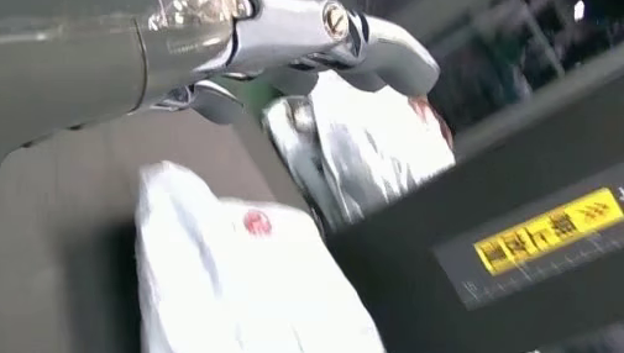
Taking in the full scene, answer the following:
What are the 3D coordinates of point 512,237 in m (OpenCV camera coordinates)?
(0.138, 0.043, 0.370)

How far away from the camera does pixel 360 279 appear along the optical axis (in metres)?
0.420

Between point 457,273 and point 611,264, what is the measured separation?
99 mm

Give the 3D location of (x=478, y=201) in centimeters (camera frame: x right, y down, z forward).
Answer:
(11.6, 1.8, 37.4)

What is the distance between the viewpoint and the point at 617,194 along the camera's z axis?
1.113ft

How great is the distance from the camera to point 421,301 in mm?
404

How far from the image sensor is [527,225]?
1.195 feet

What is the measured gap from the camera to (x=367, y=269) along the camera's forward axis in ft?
1.367

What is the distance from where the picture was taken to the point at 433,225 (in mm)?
390

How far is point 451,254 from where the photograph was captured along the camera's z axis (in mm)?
388

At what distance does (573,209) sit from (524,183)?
0.035 meters

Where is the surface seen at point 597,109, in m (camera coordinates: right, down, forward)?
(0.177, -0.042, 0.335)

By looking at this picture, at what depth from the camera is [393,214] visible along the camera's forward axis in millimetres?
401

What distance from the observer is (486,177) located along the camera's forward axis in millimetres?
369
